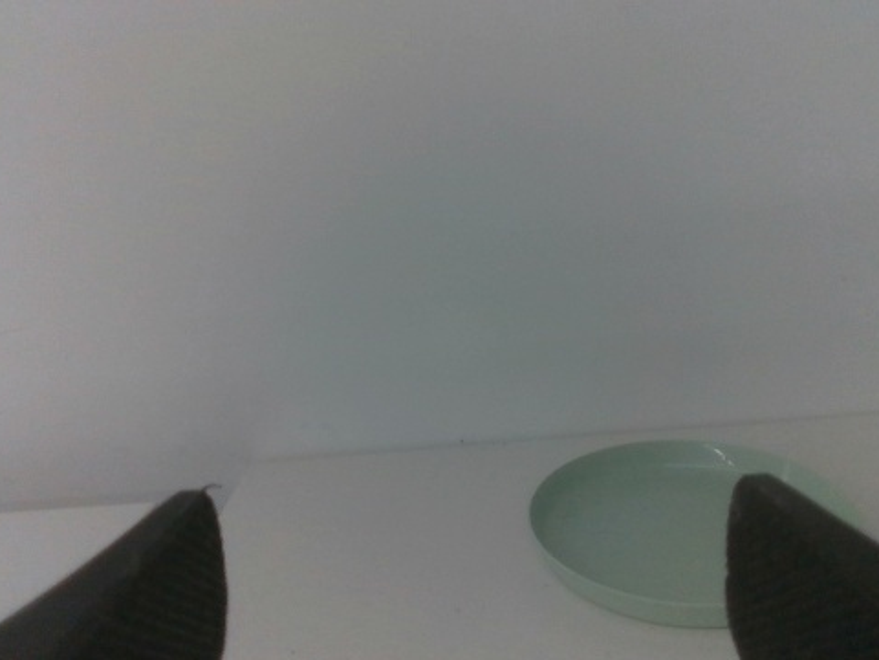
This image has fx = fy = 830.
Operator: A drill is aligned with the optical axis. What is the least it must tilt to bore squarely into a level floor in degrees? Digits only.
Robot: 73
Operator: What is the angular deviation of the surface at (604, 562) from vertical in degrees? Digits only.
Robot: 89
